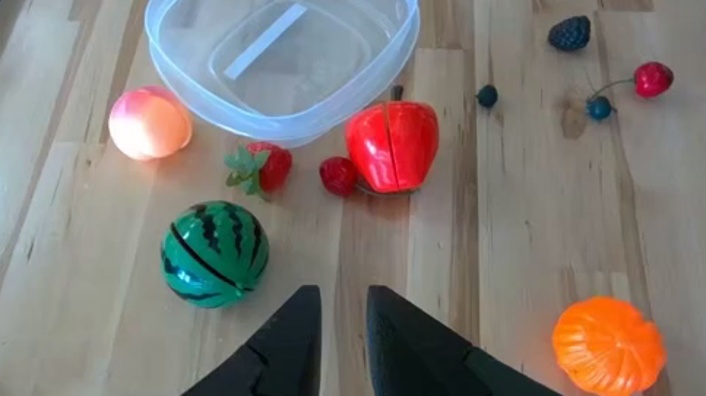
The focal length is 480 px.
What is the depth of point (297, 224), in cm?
31.3
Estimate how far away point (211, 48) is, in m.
0.37
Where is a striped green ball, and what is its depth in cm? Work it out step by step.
Location: (215, 253)
Opposite edges: (161, 254), (268, 254)
Apparent span = 268 - 161 = 107 px
True span ≈ 5.8 cm
Depth = focal length · true span / apparent span = 480 · 5.8 / 107 = 26.0 cm
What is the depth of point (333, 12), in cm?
37.6
